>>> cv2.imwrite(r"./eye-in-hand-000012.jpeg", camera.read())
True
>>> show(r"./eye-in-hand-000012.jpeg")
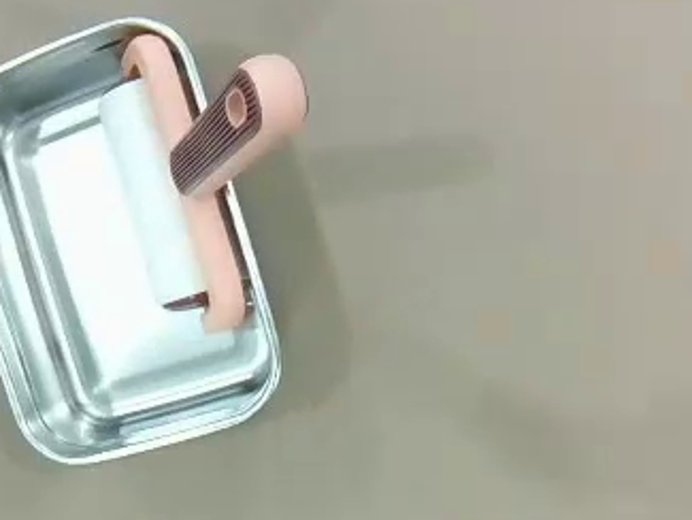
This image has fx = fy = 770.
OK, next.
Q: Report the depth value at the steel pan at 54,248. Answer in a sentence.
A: In camera coordinates, the steel pan at 54,248 has a depth of 37.5 cm.
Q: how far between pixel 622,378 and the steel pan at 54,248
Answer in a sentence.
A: A straight line from pixel 622,378 to the steel pan at 54,248 would be 29.5 cm long.
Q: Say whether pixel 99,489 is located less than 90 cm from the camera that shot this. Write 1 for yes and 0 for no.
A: 1
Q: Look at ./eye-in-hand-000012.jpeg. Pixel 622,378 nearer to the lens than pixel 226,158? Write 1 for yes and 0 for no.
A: 0
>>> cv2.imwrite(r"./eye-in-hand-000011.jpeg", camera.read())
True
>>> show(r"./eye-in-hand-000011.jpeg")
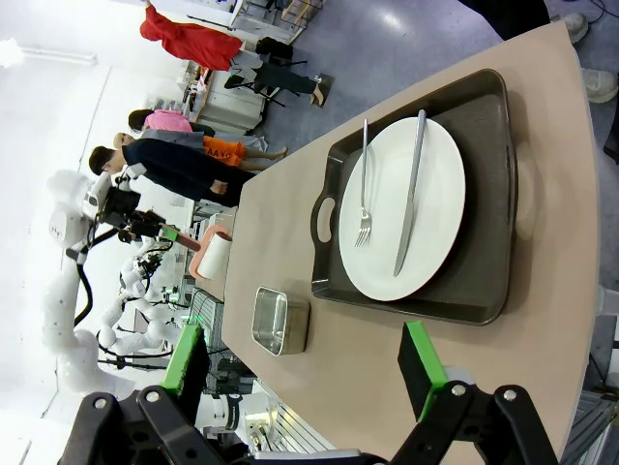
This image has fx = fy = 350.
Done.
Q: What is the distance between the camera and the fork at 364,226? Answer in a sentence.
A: Relative to the camera, the fork at 364,226 sits at a depth of 54.2 cm.
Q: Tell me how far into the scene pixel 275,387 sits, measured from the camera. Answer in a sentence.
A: Relative to the camera, pixel 275,387 sits at a depth of 76.0 cm.
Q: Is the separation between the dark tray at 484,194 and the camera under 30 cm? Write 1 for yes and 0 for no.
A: 0
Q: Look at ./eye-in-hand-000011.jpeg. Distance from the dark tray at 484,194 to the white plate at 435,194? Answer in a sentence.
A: The distance of the white plate at 435,194 from the dark tray at 484,194 is about 6.7 cm.
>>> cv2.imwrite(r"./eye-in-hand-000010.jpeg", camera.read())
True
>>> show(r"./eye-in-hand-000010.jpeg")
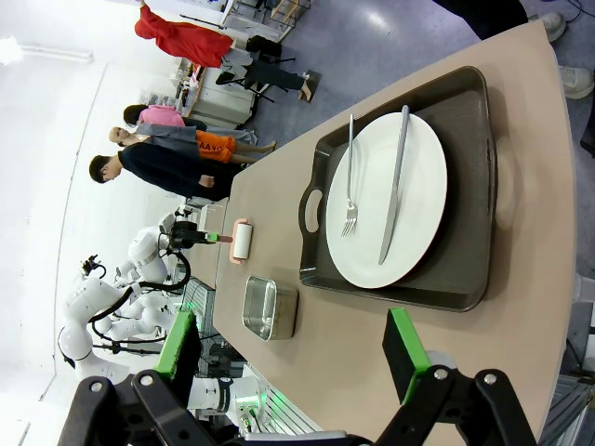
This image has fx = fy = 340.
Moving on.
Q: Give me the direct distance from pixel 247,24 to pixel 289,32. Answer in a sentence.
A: A straight line from pixel 247,24 to pixel 289,32 would be 53.3 cm long.
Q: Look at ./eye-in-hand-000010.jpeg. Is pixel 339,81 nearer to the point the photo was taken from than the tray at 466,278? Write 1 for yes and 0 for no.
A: 0
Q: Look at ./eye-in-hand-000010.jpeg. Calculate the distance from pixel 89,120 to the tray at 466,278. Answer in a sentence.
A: The estimated distance from the tray at 466,278 to pixel 89,120 is 503.7 cm.
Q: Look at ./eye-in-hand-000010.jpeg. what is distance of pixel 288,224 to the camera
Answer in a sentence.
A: Pixel 288,224 appears at a camera distance of 78.6 cm.
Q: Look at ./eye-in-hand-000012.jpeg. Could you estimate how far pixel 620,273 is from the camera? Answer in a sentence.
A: From where the picture was taken, pixel 620,273 is about 37.1 cm away.
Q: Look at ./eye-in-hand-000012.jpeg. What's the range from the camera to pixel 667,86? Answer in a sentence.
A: The distance between the lens and pixel 667,86 is 36.9 cm.
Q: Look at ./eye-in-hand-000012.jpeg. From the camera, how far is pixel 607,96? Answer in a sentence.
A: The distance between the lens and pixel 607,96 is 37.0 cm.
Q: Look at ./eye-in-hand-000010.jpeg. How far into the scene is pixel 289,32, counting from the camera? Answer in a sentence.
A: The picture puts pixel 289,32 at a depth of 370.3 cm.
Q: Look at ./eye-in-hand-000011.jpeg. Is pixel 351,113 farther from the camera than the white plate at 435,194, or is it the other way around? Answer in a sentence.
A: Comparing pixel 351,113 with the white plate at 435,194, the object at greater depth is pixel 351,113.
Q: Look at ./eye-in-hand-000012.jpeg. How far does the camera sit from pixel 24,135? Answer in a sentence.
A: From where the picture was taken, pixel 24,135 is about 37.1 cm away.
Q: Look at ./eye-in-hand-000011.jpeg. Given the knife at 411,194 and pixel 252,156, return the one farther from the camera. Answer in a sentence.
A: Checking the knife at 411,194 against pixel 252,156, the farther from the camera turns out to be pixel 252,156.
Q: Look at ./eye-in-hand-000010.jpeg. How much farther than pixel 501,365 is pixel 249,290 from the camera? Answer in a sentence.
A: The offset in depth of pixel 249,290 relative to pixel 501,365 is 52.1 cm.
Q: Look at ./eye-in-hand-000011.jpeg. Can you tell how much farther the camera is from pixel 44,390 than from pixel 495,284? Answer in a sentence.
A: The difference in camera distance, pixel 44,390 minus pixel 495,284, is 312.3 cm.
